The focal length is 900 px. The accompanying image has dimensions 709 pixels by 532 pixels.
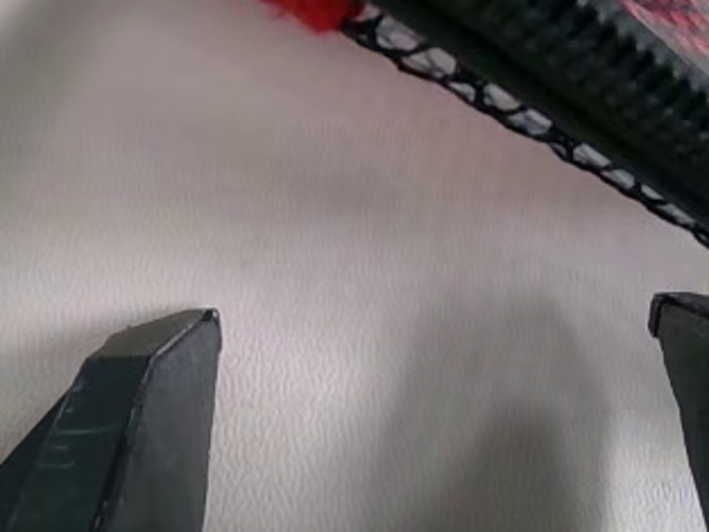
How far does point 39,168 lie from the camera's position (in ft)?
0.386

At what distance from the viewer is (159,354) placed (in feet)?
0.279

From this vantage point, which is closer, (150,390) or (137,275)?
(150,390)

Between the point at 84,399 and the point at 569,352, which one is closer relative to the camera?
the point at 84,399

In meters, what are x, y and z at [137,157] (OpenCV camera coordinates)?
(-0.030, -0.015, 0.121)

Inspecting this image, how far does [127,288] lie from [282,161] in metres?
0.028

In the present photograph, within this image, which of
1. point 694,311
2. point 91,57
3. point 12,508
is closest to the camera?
point 12,508

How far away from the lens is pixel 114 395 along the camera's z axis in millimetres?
77

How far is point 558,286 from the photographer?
0.412 feet

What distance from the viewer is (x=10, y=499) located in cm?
6.7

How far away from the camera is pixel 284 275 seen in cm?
11.8

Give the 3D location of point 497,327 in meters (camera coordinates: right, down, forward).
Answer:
(0.019, 0.008, 0.121)

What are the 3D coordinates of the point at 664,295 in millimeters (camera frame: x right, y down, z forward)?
(37, 3, 106)

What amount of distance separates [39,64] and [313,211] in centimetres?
4.4

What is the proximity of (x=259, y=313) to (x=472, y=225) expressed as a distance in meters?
0.033

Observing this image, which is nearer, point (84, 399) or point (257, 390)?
point (84, 399)

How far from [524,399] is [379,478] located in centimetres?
2.3

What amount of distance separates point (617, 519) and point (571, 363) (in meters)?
0.021

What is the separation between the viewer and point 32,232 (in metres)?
0.114

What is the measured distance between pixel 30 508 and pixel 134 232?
5.5 cm

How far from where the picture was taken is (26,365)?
0.107 meters

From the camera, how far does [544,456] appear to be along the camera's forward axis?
0.115 meters

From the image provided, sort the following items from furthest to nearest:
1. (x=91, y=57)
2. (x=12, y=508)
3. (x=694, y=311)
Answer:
(x=91, y=57) > (x=694, y=311) > (x=12, y=508)
